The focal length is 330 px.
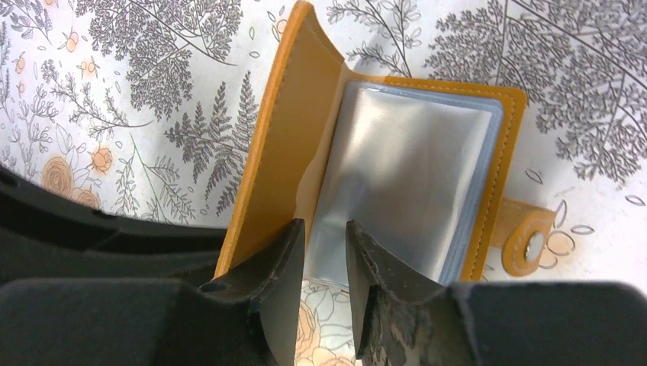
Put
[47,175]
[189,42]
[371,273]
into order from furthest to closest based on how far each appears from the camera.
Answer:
1. [47,175]
2. [189,42]
3. [371,273]

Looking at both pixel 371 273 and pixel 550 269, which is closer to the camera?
pixel 371 273

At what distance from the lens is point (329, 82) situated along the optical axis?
13.0 cm

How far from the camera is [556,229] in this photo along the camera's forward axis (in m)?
0.128

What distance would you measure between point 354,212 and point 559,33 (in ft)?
0.354

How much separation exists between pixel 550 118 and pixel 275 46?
0.133 m

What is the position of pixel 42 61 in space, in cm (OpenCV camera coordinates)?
(-22.4, -9.9, 25.7)

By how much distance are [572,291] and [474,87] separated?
0.119 m

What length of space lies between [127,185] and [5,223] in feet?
0.393

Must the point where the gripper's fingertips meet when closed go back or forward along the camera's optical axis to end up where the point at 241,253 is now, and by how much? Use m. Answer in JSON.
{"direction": "back", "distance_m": 0.047}

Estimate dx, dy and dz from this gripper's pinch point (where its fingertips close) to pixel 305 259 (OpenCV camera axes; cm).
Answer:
(-0.9, 1.7, 0.9)

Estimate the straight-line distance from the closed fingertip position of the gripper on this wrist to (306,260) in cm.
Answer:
2.1

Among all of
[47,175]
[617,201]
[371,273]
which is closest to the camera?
[371,273]

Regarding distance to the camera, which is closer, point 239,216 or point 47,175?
point 239,216

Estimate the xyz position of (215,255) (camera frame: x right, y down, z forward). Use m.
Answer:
(-0.045, 0.028, 0.134)

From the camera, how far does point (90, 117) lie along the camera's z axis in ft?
0.773

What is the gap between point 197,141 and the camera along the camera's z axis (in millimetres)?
197

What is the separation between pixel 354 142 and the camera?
14.9cm

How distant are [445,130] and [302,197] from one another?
66 mm

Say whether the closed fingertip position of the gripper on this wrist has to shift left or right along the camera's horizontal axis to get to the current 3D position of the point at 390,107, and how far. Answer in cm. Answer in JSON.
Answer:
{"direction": "right", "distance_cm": 2.9}

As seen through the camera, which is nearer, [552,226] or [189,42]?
[552,226]

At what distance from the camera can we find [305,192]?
138 mm

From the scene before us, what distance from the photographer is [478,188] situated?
5.16 inches

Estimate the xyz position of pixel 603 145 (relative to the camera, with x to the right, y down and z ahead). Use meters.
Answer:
(0.104, -0.016, 0.122)

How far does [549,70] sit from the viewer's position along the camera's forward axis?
0.128 m

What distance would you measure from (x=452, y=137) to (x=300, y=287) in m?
0.087

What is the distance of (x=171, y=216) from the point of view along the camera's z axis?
8.14 inches
